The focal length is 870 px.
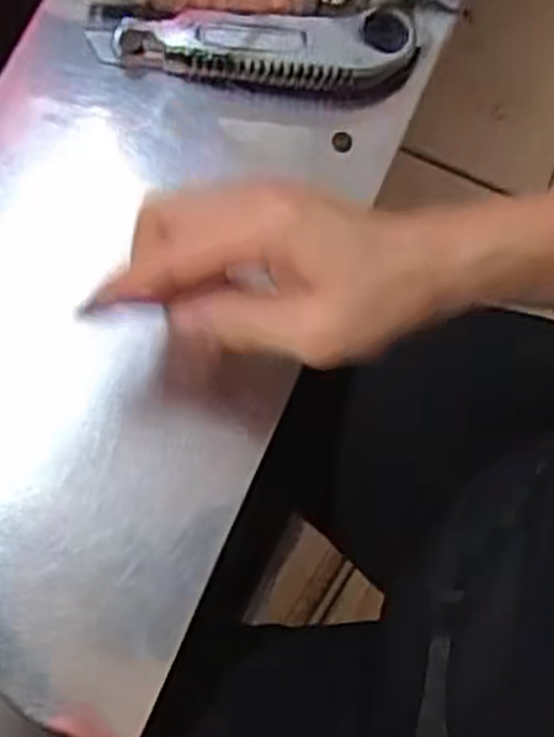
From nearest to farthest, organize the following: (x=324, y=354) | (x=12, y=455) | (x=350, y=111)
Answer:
(x=324, y=354) < (x=12, y=455) < (x=350, y=111)

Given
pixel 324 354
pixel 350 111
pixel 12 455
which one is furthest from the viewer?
pixel 350 111

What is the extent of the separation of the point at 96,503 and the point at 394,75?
0.265 metres

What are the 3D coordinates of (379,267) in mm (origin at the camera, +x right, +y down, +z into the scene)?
(38, -36, 332)

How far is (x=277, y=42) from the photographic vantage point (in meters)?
0.451

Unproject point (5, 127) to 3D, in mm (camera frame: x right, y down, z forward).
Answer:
(-137, -119, 444)

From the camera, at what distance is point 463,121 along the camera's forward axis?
1.448 metres

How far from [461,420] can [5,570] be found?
8.82 inches

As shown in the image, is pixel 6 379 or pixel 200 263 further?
pixel 6 379

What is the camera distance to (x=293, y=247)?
33.2 centimetres

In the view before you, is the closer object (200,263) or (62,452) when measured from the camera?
(200,263)

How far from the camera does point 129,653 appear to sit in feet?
1.219

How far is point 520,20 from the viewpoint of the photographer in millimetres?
1403

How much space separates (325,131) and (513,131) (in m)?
1.120

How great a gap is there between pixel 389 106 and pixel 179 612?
28.0 cm

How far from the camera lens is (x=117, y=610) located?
37.7 cm

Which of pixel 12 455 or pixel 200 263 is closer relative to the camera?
pixel 200 263

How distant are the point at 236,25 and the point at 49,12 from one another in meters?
0.103

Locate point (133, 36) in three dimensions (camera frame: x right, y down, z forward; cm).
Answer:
(-7.3, -16.4, 45.4)

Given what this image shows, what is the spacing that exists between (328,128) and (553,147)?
3.876ft

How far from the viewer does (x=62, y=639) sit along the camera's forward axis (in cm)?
36.7

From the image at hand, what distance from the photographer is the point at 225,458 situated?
40.5 cm

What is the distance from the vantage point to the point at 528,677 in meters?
0.267
